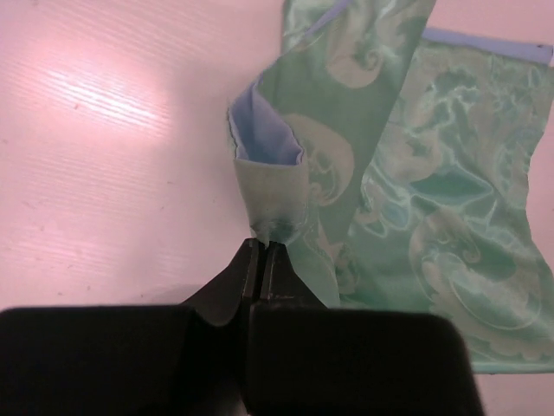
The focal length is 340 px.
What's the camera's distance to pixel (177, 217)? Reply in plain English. The z-distance from the camera to pixel (177, 217) is 13.3 inches.
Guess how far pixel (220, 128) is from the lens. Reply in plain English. In camera coordinates, pixel (220, 128) has a depth of 12.8 inches.
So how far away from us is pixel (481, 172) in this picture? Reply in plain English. The distance from the camera to pixel (481, 172) is 15.6 inches.
